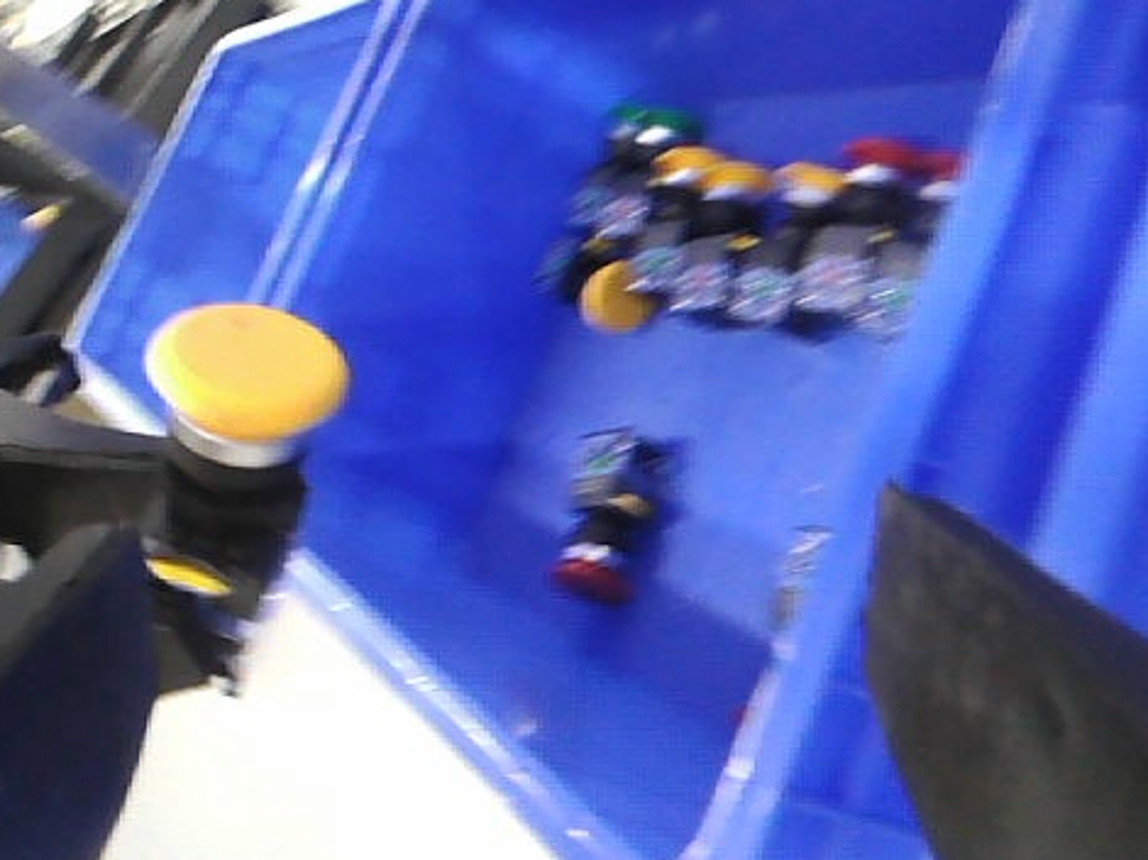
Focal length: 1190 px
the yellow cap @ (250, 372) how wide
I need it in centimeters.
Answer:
4.1 cm.
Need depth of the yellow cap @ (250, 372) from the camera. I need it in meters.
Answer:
0.246 m.
